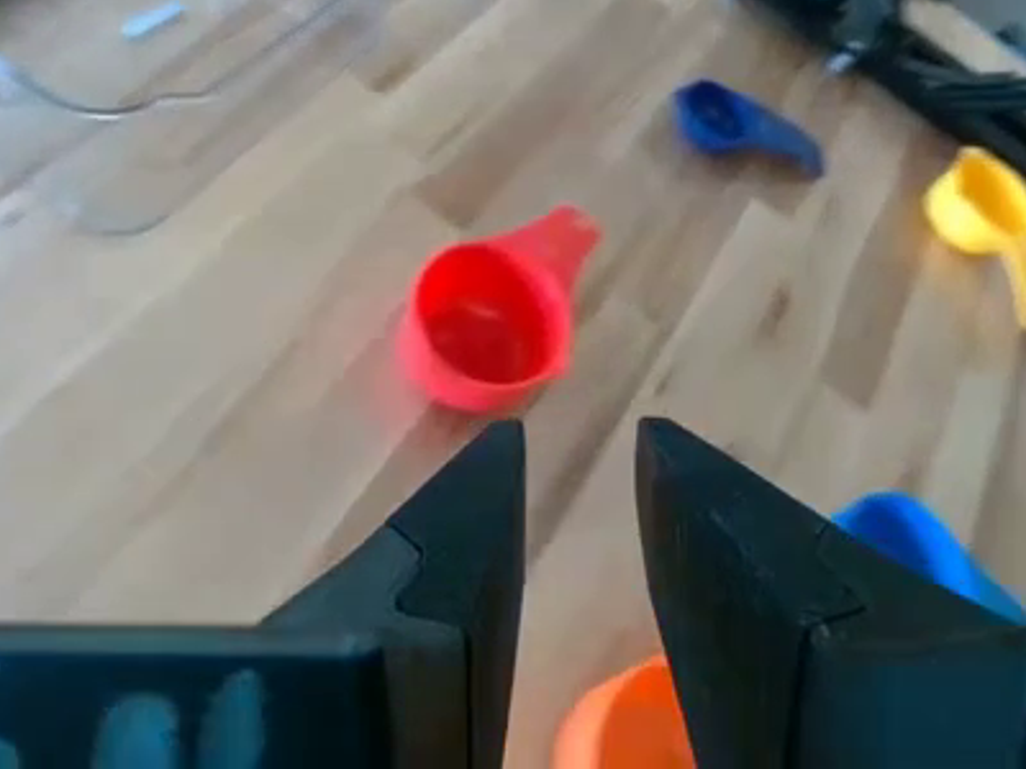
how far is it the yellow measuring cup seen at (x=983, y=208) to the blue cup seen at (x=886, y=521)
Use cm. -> Just about 30.7 cm.
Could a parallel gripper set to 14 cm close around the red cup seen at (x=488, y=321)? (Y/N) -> Y
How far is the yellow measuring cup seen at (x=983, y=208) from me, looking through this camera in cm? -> The depth is 62.0 cm.
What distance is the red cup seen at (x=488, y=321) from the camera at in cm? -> 44.5 cm.
